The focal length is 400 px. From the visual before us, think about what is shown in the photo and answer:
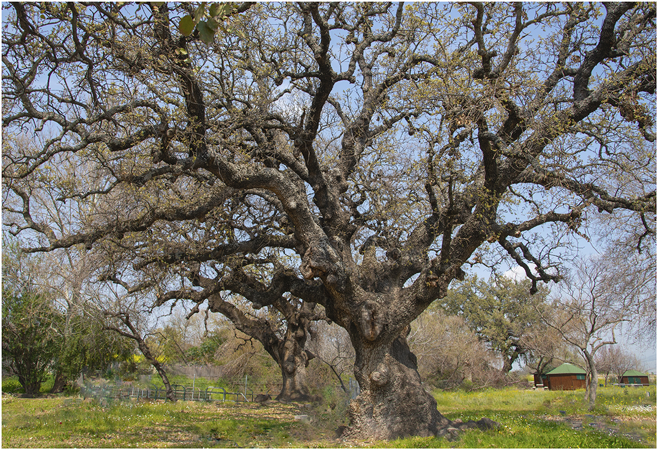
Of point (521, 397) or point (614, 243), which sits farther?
point (521, 397)

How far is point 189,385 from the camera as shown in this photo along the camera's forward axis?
74.8 feet

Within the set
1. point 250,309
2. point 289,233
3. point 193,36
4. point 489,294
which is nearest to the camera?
point 193,36

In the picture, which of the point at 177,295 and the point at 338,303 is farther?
the point at 177,295

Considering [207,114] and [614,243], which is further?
[614,243]

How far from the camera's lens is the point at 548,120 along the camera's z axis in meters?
6.71

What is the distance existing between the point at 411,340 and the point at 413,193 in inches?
624

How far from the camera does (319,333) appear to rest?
2258 cm

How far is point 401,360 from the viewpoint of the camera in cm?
948

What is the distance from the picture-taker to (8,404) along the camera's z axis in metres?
14.4

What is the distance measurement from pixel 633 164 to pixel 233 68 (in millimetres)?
8031

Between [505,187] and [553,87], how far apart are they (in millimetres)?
2344

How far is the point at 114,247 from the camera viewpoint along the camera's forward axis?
8.99 metres

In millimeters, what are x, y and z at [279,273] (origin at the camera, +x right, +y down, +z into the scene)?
(-1332, 1300, 10711)

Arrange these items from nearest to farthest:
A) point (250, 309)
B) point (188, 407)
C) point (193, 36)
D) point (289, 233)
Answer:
point (193, 36)
point (289, 233)
point (188, 407)
point (250, 309)

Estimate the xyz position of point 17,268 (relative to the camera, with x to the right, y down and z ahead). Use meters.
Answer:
(-14.66, 2.04, 18.88)

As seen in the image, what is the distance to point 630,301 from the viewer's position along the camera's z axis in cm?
1353

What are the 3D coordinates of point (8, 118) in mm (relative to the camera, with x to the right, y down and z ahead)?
(-5087, -1696, 6379)

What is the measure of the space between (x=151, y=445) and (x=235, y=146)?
5.94m

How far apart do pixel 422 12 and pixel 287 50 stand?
3213 mm

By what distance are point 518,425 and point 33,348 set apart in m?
21.9

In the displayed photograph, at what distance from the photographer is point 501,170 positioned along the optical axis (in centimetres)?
799

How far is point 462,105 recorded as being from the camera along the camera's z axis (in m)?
7.05
